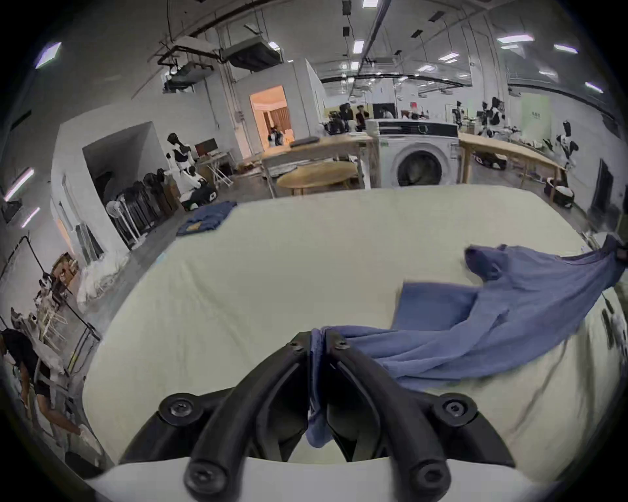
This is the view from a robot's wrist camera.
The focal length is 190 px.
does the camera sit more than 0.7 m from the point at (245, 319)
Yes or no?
No
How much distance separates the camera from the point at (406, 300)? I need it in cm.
Roughly 29.7 cm
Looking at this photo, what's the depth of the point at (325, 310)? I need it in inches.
Roughly 12.9 in
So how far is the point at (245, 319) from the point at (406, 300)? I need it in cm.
Roughly 30.5 cm
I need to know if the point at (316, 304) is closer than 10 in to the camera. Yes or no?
No
